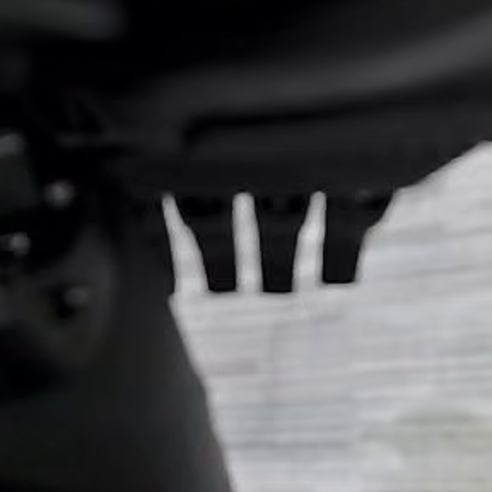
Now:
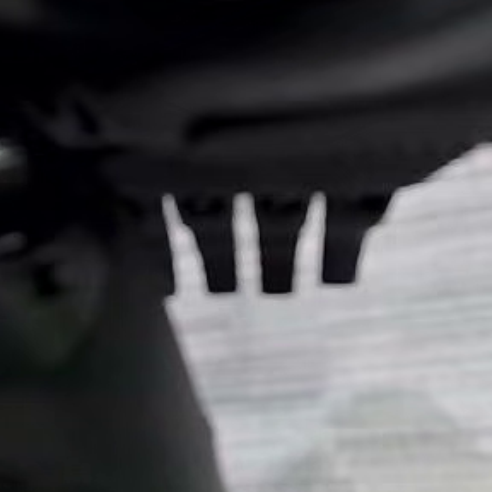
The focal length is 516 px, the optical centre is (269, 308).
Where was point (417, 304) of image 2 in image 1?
[450, 358]
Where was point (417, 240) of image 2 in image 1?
[452, 291]
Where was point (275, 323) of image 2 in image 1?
[304, 369]
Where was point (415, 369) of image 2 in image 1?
[446, 426]
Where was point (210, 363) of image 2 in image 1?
[237, 406]
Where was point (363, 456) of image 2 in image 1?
out of view
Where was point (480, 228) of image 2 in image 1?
out of view
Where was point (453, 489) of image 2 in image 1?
out of view
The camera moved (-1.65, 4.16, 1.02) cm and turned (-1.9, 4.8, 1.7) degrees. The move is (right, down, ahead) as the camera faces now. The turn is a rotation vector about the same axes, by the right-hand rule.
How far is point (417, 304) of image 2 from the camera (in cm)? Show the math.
Same point in image 1: (450, 358)
Lens distortion: small
With the camera's turn undone = (450, 358) rotated by (1.9, -4.8, -1.7) degrees = (403, 335)
Parallax in y = 335 - 304 = 31 px
Pixels from centre = 335 - 308 = 27 px
Depth = (focal length × move down - pixels from centre × move ahead) / parallax = (516 × 4.16 - 27 × 1.02) / 31 = (2146.56 - 27.54) / 31 = 2119.02 / 31 = 68.4 cm
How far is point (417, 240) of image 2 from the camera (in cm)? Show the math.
Same point in image 1: (452, 291)
Lens distortion: small
With the camera's turn undone = (452, 291) rotated by (1.9, -4.8, -1.7) degrees = (404, 270)
Parallax in y = 270 - 240 = 30 px
Pixels from centre = 270 - 308 = -38 px
Depth = (focal length × move down - pixels from centre × move ahead) / parallax = (516 × 4.16 - (-38) × 1.02) / 30 = (2146.56 - (-38.76)) / 30 = 2185.32 / 30 = 72.8 cm
